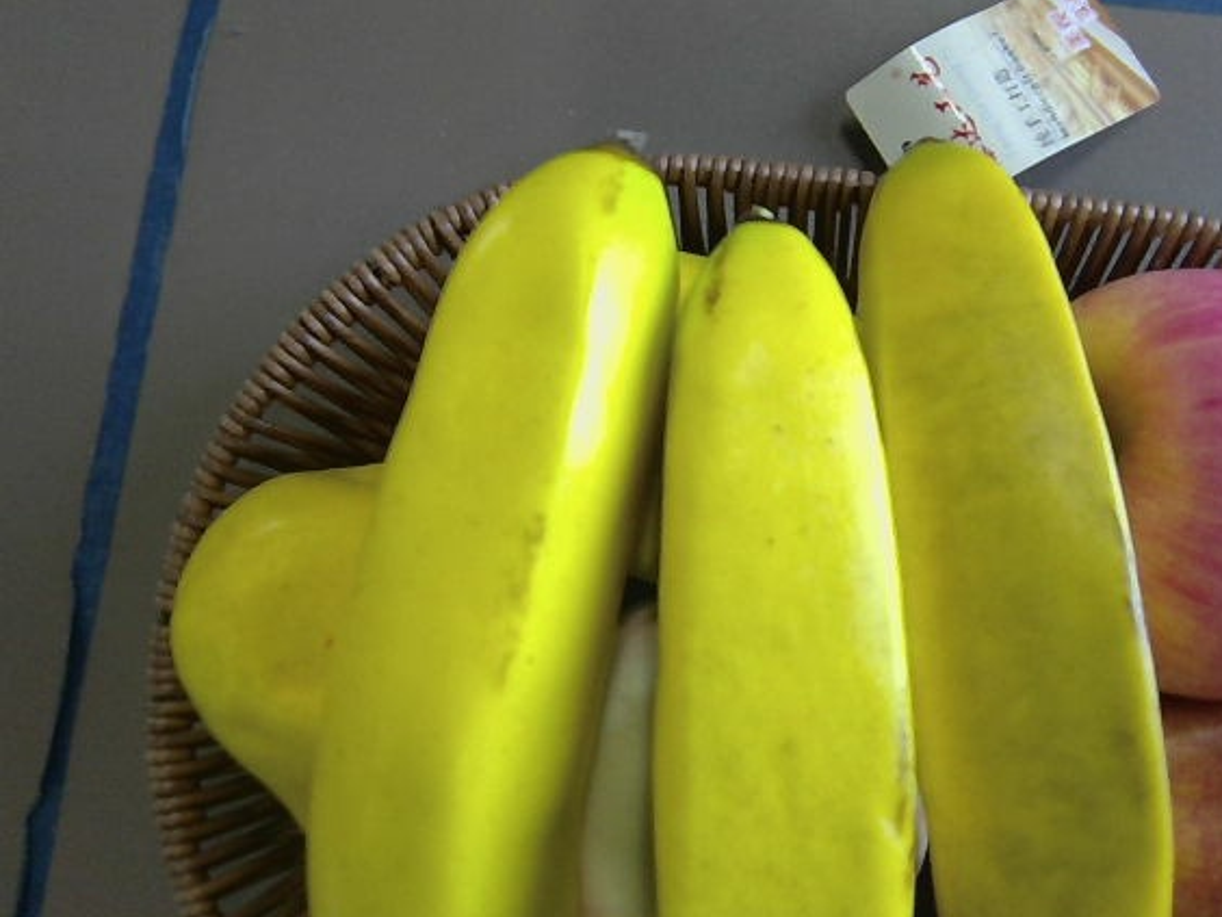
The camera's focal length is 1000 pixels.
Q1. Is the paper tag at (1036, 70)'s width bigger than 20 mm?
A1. Yes.

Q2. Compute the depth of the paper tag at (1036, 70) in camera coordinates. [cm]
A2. About 25.5 cm.

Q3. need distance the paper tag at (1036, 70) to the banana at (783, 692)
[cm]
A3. About 19.0 cm.

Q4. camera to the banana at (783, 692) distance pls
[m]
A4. About 0.137 m.

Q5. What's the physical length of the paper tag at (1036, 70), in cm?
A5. About 7.1 cm.

